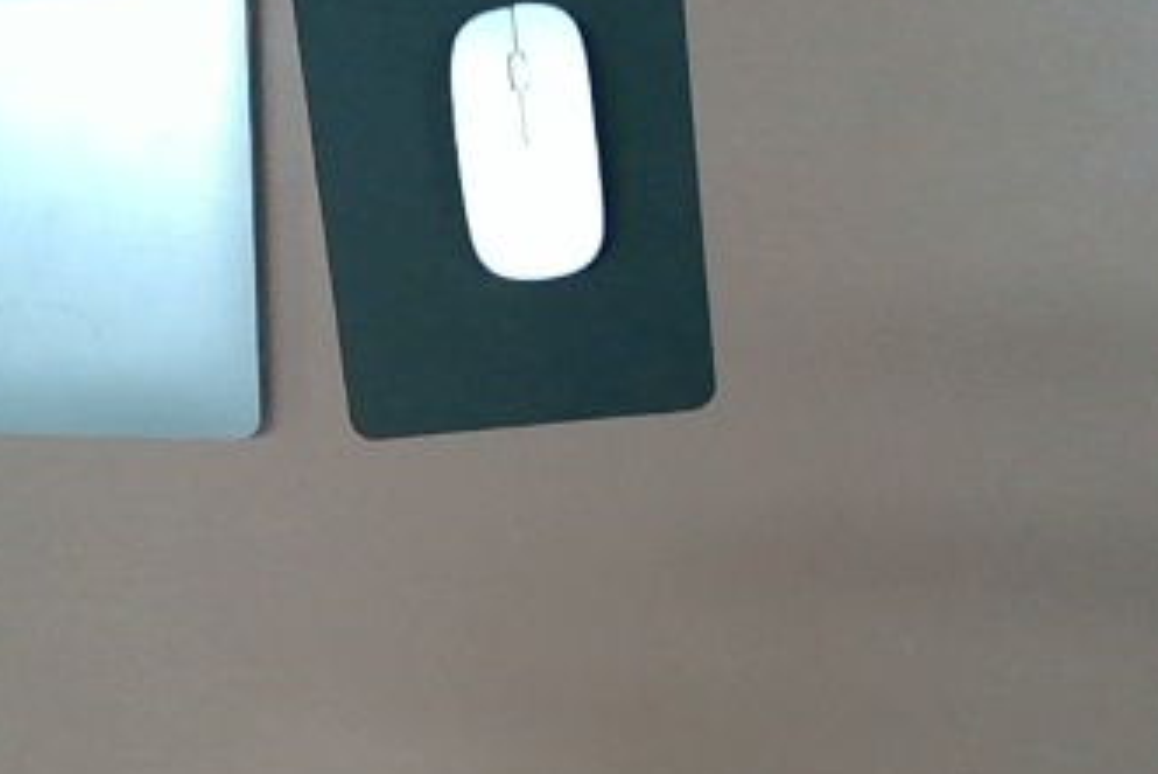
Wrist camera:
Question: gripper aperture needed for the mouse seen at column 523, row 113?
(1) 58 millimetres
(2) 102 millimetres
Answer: 1

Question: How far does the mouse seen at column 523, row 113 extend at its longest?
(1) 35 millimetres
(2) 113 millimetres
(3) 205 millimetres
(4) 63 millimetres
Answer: 2

